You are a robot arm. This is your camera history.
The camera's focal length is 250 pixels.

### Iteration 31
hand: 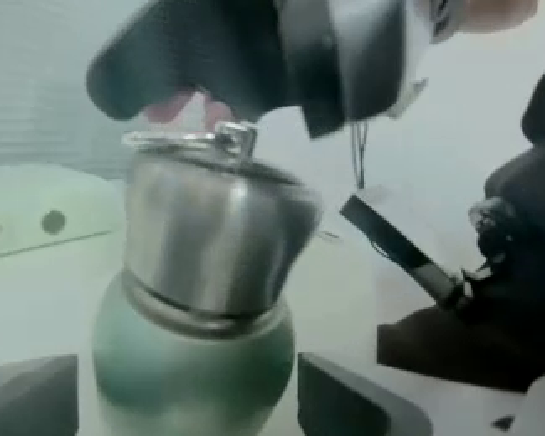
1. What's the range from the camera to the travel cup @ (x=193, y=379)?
About 4.2 centimetres
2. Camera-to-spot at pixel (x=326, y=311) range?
About 27.3 centimetres
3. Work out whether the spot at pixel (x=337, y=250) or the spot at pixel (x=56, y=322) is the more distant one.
The spot at pixel (x=337, y=250)

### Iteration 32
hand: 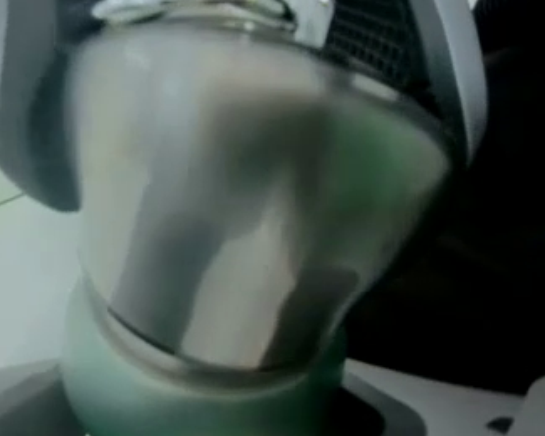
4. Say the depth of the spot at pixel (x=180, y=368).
About 5.5 centimetres
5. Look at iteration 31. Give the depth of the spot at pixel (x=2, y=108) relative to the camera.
About 25.7 centimetres
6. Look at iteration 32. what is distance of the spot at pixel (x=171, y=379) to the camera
About 5.4 centimetres
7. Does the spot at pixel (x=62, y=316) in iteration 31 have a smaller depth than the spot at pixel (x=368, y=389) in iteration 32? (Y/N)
N
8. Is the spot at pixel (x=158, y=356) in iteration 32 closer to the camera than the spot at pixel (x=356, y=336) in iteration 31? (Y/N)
Y
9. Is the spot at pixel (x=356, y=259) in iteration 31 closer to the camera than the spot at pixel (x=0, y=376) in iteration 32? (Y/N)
N
